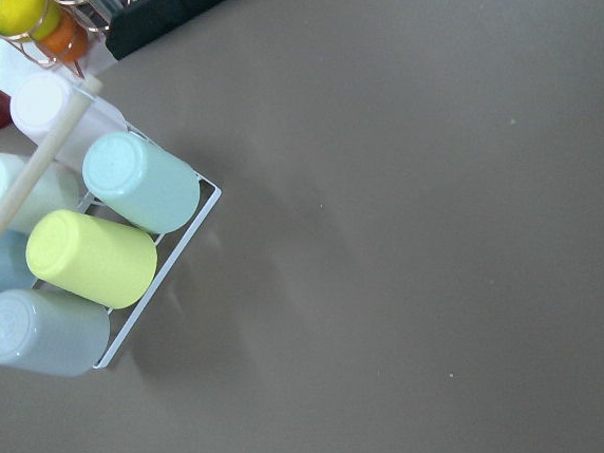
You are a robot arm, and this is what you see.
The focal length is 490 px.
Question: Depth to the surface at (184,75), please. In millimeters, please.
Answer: I'd say 576 mm.

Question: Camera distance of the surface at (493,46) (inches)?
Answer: Approximately 20.3 in.

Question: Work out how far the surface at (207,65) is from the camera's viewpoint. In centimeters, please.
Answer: That's 57.2 cm.

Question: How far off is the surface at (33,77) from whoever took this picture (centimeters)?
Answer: It's about 41.8 cm away.

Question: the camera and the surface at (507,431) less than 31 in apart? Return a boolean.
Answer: True

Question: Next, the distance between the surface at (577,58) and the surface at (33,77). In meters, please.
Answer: It comes to 0.516 m.

